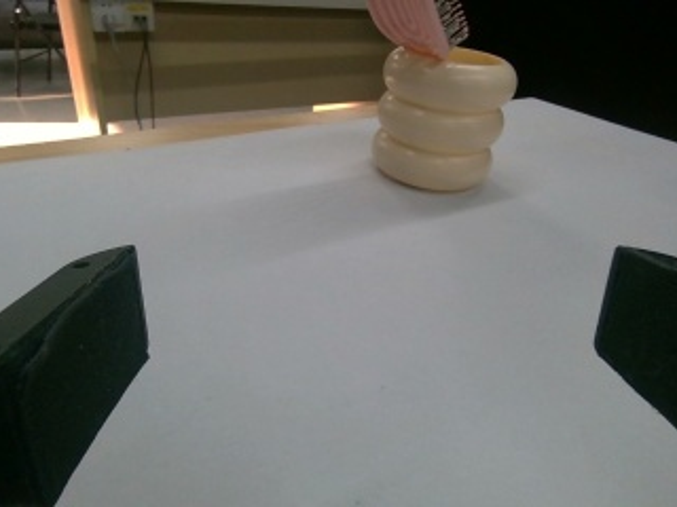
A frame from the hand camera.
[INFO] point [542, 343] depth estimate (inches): 9.6
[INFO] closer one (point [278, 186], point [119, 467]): point [119, 467]
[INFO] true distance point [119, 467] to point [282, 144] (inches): 13.1
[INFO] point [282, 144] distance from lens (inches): 17.3
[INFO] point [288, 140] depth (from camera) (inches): 17.8
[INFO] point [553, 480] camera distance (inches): 7.1
